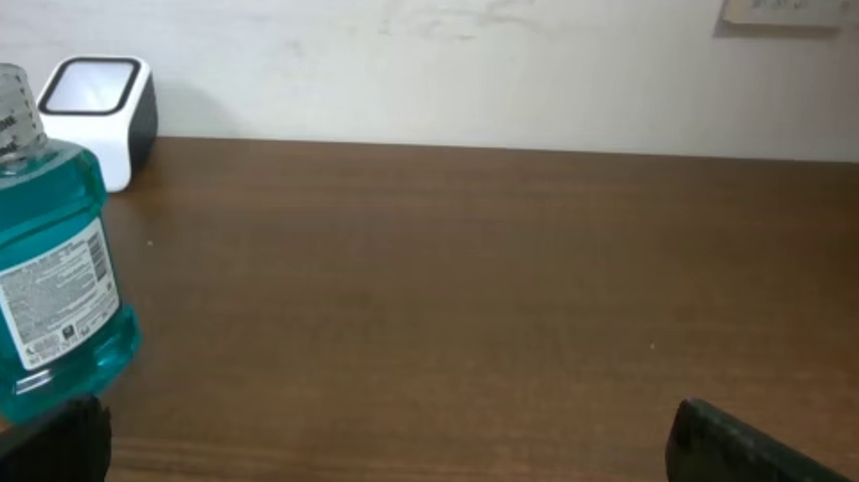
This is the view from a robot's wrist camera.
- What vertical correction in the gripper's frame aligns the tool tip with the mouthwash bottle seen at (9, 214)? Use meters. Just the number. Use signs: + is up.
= -0.032
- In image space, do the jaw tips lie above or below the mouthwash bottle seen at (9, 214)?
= below
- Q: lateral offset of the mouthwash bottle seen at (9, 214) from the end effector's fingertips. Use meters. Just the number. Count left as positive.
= +0.161
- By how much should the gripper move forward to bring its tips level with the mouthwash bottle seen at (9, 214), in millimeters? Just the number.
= 151
